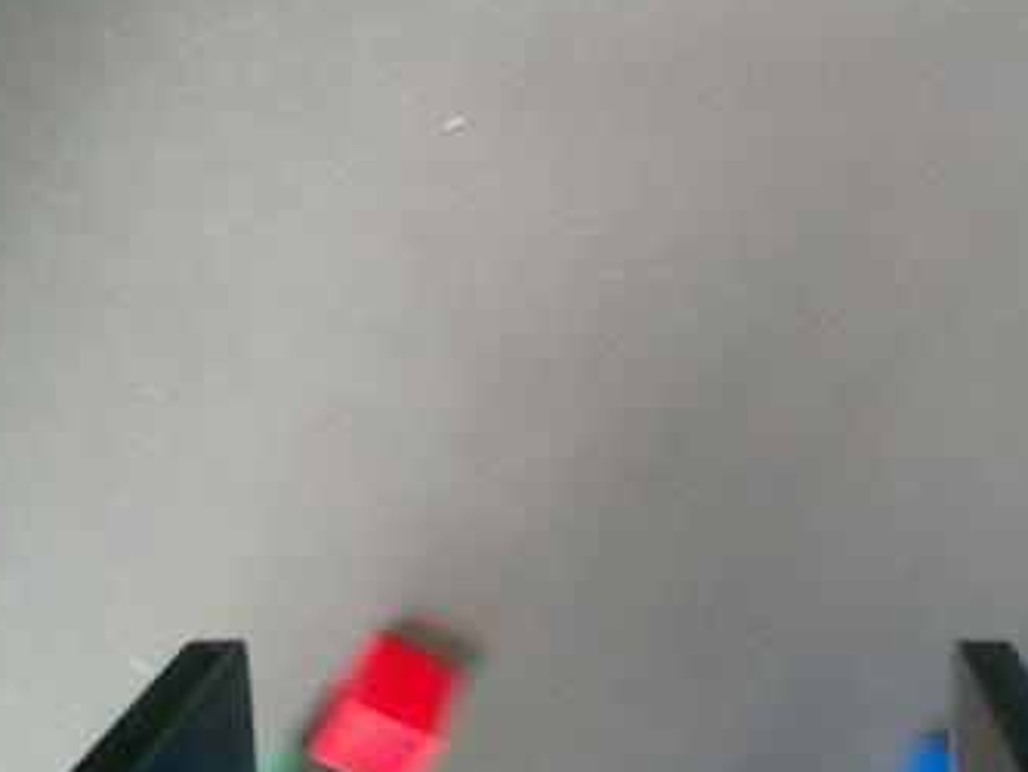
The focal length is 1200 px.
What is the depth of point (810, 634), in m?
0.462
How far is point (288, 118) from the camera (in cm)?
36.9
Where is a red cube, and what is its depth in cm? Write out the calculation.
Position in the image: (384, 730)
Edge pixels: (341, 691), (446, 744)
Size in pixels = √((446 - 341)² + (744 - 691)²) = 118 px
Physical size ≈ 4.3 cm
Distance from the camera = focal length · physical size / size in pixels = 1200 · 4.3 / 118 = 43.7 cm
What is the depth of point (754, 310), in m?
0.399
